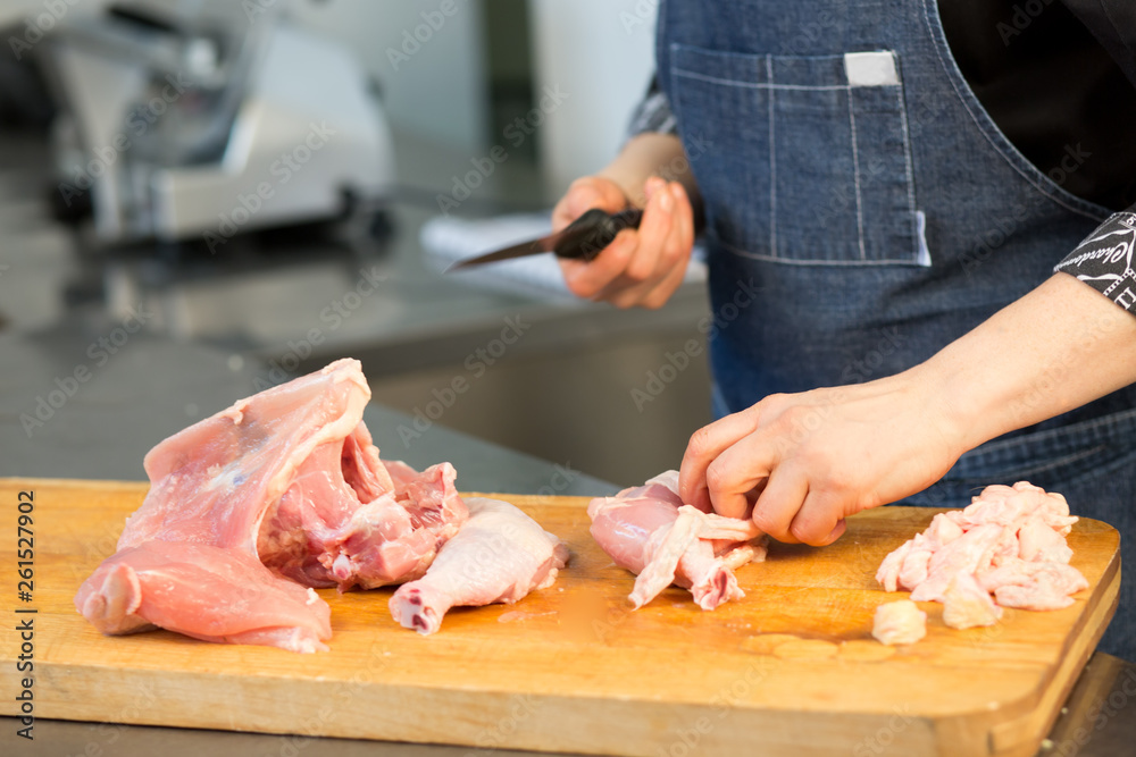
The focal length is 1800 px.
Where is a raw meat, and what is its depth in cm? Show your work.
Pixel: (273, 520)
Opposite edges: (75, 602), (447, 465)
Apparent size = √((447 − 75)² + (602 − 465)²) = 396 px
Actual size ≈ 23.2 cm
Distance = focal length × actual size / apparent size = 1800 × 23.2 / 396 = 105.5 cm
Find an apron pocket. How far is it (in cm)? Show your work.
Pixel: (800, 156)
Opposite edges: (673, 65), (929, 260)
Apparent size = √((929 − 673)² + (260 − 65)²) = 322 px
Actual size ≈ 21.5 cm
Distance = focal length × actual size / apparent size = 1800 × 21.5 / 322 = 120.2 cm
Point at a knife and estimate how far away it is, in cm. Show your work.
Pixel: (566, 240)
Opposite edges: (443, 271), (641, 219)
Apparent size = √((641 − 443)² + (271 − 219)²) = 205 px
Actual size ≈ 13.9 cm
Distance = focal length × actual size / apparent size = 1800 × 13.9 / 205 = 122.0 cm
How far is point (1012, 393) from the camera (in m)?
0.979
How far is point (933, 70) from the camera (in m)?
1.128
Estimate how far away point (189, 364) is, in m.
1.579
